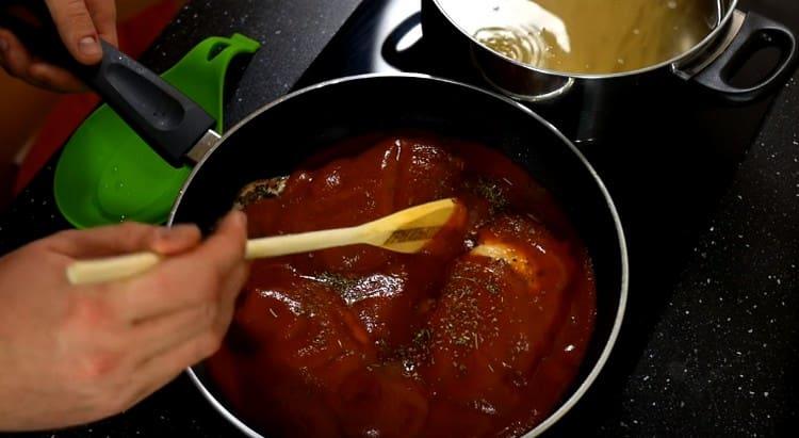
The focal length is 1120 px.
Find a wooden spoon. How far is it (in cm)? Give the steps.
Position in the image: (370, 233)
Edge pixels: (66, 272), (446, 221)
Span in the image = √((446 - 66)² + (272 - 221)²) = 383 px
True span ≈ 28.9 cm
Distance from the camera = focal length × true span / span in the image = 1120 × 28.9 / 383 = 84.5 cm
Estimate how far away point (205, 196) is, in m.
0.931
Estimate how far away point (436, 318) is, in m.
0.880
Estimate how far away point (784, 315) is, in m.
0.962
